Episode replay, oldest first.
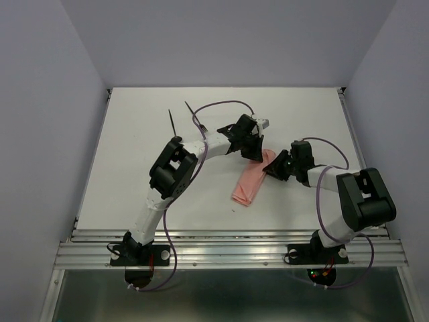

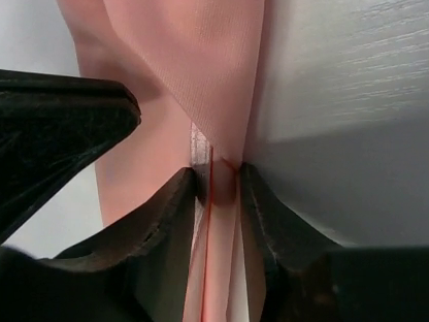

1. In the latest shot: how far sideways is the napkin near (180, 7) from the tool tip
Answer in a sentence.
Seen from the wrist camera, the napkin near (180, 7) is offset from the fingertips by 10 mm to the left.
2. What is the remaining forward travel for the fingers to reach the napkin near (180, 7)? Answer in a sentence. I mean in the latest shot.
Along the tool axis, the napkin near (180, 7) sits beyond the tool tip by 20 mm.
